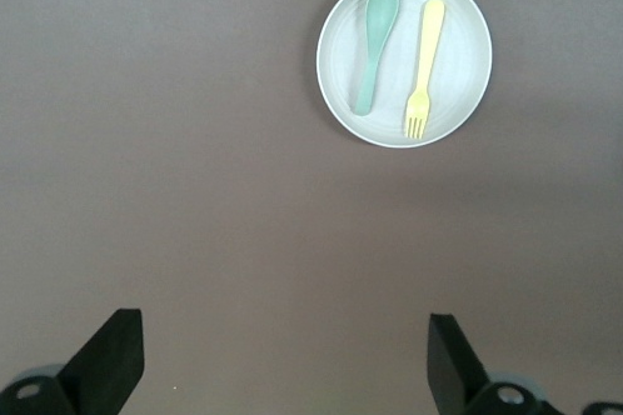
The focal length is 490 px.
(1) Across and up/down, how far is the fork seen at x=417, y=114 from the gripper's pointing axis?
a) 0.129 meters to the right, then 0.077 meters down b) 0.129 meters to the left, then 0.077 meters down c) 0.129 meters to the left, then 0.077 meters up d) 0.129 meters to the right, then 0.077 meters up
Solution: d) 0.129 meters to the right, then 0.077 meters up
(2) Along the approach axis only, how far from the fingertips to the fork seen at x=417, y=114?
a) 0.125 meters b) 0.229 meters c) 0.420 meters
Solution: c) 0.420 meters
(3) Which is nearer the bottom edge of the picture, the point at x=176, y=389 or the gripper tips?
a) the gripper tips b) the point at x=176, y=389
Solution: b) the point at x=176, y=389
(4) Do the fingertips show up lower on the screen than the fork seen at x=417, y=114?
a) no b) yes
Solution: b) yes
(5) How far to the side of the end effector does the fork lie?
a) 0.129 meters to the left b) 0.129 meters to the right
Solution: b) 0.129 meters to the right
